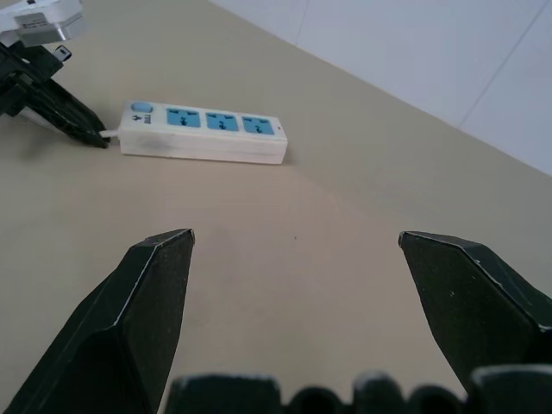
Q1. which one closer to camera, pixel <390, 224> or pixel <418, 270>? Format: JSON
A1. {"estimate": "pixel <418, 270>"}

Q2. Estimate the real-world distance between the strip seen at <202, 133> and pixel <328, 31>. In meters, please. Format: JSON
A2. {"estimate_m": 0.448}

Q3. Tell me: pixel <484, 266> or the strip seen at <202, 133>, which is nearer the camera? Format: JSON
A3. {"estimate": "pixel <484, 266>"}

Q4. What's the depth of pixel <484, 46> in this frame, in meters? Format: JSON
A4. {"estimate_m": 0.541}

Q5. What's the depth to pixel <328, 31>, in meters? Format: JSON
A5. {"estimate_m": 0.658}

